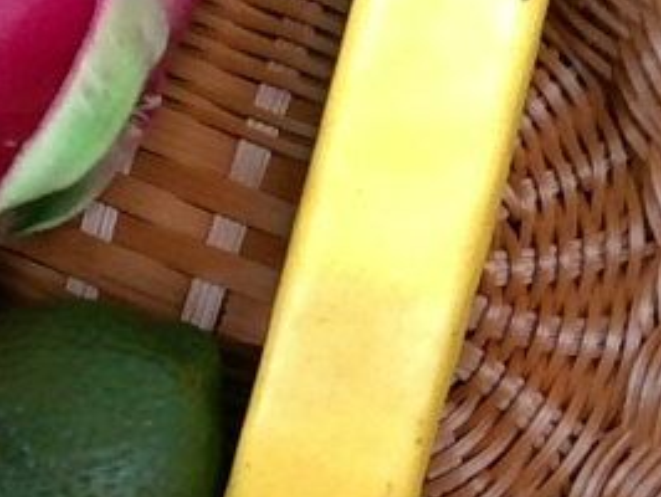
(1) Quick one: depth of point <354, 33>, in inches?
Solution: about 6.7 inches
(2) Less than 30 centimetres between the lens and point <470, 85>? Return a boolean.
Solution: true
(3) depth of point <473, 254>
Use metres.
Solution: about 0.168 metres
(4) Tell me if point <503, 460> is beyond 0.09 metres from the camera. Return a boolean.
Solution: true
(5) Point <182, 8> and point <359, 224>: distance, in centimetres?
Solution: about 5.0 centimetres
